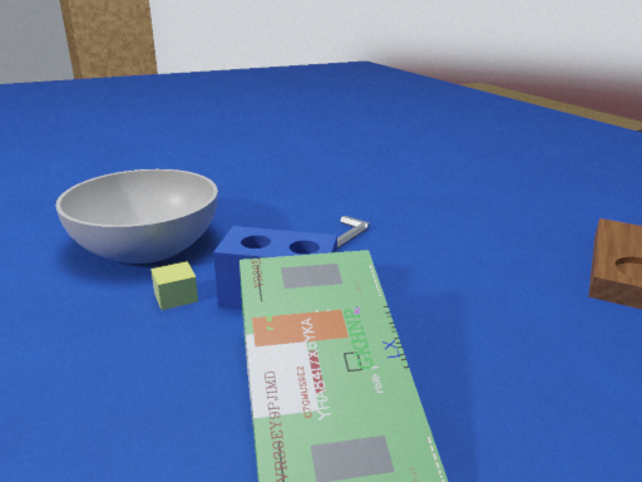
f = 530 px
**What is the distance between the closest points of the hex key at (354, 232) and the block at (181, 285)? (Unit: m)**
0.107

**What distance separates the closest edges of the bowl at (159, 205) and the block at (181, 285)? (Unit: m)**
0.025

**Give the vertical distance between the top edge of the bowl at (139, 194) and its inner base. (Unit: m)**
0.040

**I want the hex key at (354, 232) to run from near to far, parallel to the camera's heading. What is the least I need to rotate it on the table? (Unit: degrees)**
35

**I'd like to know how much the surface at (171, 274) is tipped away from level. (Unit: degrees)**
1

